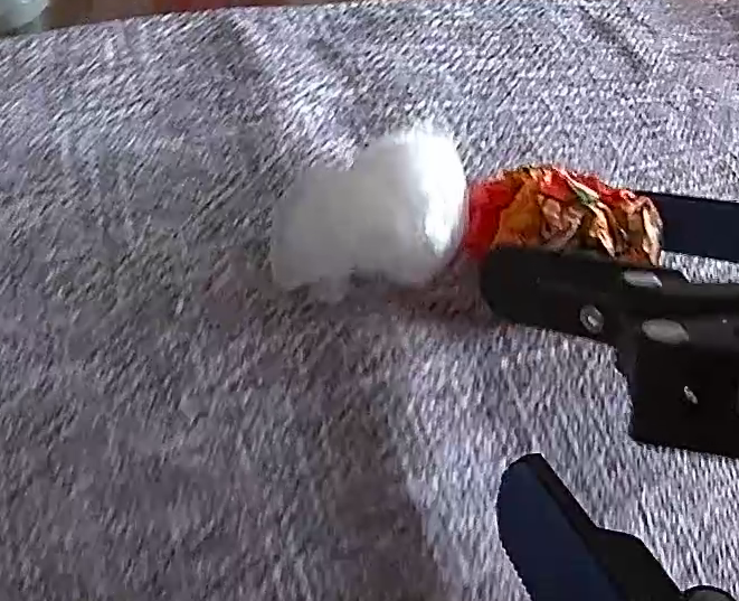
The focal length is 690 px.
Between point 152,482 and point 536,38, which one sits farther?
point 536,38

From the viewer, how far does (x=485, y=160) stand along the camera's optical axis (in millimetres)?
228

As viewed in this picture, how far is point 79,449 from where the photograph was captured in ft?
0.487

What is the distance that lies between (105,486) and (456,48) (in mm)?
208

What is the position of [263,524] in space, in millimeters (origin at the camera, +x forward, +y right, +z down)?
(149, -23, 51)

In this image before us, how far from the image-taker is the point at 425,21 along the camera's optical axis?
26.6cm

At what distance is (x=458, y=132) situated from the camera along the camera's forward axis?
23.3 cm

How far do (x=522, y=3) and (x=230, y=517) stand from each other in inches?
10.06

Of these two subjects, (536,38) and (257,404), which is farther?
(536,38)

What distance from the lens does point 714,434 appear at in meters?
0.102

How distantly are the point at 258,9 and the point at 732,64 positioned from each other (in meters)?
0.247

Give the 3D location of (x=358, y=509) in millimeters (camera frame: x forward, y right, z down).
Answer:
(156, -1, 48)

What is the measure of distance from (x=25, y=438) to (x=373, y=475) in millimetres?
84

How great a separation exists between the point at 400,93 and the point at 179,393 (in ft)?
0.443

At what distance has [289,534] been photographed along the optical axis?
0.149 metres

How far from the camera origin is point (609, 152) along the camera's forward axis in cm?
24.7

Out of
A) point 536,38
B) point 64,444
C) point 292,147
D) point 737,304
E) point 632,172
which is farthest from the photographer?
point 536,38

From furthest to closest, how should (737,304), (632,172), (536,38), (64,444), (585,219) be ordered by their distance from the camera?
(536,38) → (632,172) → (585,219) → (64,444) → (737,304)

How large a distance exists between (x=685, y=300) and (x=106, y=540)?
0.425ft

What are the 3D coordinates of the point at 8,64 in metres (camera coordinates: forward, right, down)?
(0.213, -0.127, -0.086)

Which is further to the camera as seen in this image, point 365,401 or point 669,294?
point 365,401

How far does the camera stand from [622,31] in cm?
29.8

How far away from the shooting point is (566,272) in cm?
14.7
